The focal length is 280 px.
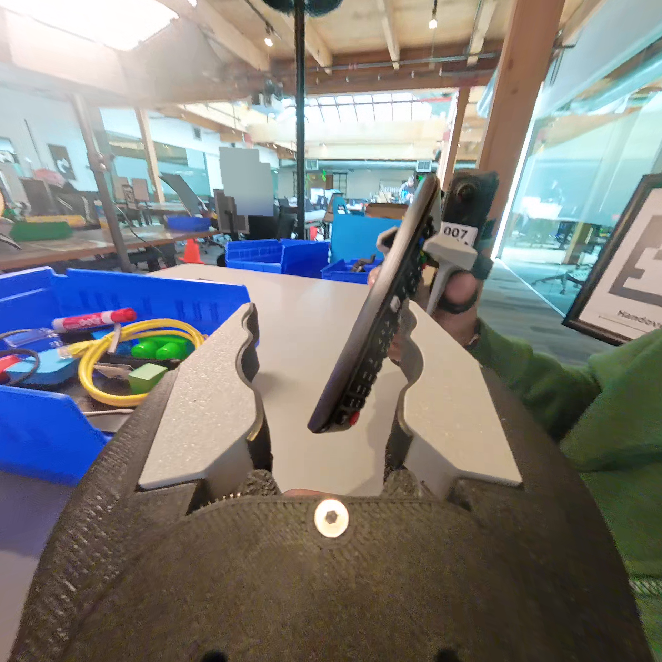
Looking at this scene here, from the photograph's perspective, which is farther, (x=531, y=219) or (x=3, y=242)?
(x=531, y=219)

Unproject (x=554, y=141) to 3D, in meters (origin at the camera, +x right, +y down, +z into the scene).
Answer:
(3.200, -2.707, 3.976)

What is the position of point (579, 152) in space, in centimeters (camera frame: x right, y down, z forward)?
(307.1, -220.3, 342.9)

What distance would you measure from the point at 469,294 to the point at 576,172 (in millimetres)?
4769

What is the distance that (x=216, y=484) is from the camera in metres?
0.06

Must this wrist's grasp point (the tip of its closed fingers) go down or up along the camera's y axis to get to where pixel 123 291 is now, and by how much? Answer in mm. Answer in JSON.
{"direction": "up", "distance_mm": 34}

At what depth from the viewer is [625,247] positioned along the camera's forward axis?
1.785 ft

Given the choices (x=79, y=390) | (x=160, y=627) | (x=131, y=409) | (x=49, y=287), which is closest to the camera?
(x=160, y=627)

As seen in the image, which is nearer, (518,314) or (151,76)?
(151,76)

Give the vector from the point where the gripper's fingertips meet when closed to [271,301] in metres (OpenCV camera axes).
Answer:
(-0.124, -0.043, 0.420)

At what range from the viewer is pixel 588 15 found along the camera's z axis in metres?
3.30

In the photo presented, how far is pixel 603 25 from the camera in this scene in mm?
3042

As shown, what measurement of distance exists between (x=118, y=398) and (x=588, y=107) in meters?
5.55

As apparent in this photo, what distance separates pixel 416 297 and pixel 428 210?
0.329ft

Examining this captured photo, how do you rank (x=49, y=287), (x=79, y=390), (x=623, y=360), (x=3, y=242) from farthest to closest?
1. (x=3, y=242)
2. (x=49, y=287)
3. (x=623, y=360)
4. (x=79, y=390)

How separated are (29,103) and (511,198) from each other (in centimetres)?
768.0

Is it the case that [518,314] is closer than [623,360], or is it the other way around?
[623,360]

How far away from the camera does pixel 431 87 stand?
469.9 cm

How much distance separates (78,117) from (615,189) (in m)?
4.12

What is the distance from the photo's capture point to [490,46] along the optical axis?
14.159ft

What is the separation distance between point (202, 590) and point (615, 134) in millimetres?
4631

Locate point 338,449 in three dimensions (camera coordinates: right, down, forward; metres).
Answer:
(0.006, 0.105, 0.245)

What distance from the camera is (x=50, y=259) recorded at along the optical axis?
139.3cm

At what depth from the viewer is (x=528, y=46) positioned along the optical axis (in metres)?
1.25

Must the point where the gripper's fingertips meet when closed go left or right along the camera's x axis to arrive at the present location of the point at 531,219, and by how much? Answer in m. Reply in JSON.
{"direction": "right", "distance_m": 3.153}

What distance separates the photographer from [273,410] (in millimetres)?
288

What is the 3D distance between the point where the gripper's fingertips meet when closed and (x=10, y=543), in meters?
0.25
